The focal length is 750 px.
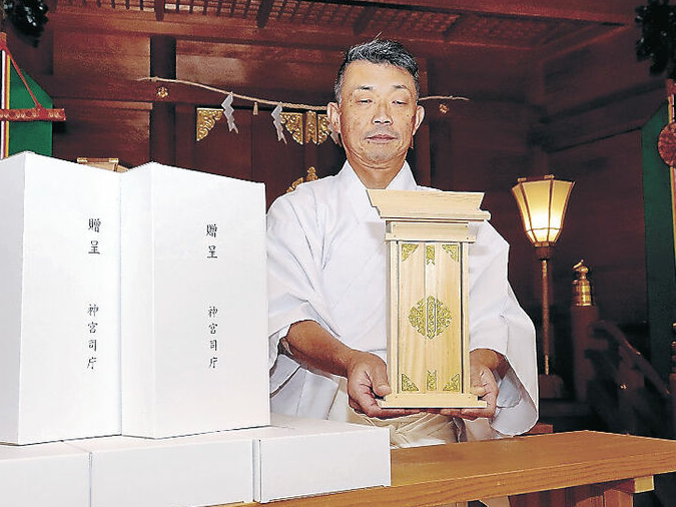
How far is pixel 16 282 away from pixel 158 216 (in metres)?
0.20

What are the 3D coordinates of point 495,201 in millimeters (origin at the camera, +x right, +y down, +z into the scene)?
(1426, -467, 6892)

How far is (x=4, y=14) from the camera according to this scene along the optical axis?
4025 millimetres

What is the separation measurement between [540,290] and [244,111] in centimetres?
307

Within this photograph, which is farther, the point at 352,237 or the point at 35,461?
the point at 352,237

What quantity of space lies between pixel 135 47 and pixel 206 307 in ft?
18.4

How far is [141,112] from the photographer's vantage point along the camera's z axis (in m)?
6.09

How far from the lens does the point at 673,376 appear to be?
14.3 ft

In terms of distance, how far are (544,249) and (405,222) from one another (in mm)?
4520

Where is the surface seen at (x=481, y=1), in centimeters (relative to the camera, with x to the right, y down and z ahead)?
(92, -163, 494)

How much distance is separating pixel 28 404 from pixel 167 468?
7.5 inches

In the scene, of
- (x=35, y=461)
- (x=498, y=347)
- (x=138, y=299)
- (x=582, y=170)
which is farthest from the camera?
(x=582, y=170)

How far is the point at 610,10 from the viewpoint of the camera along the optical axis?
5270 millimetres

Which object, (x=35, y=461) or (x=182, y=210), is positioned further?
(x=182, y=210)

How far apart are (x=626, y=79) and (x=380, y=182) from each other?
17.0 feet

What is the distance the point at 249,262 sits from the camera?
1.11 meters

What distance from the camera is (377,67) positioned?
1.67 metres

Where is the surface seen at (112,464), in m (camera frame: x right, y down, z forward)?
(-0.26, 0.25, 0.87)

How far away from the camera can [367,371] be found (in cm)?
135

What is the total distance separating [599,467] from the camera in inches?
51.1

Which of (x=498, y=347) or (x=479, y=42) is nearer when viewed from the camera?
(x=498, y=347)

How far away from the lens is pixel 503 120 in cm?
698

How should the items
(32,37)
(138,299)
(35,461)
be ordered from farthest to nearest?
(32,37)
(138,299)
(35,461)
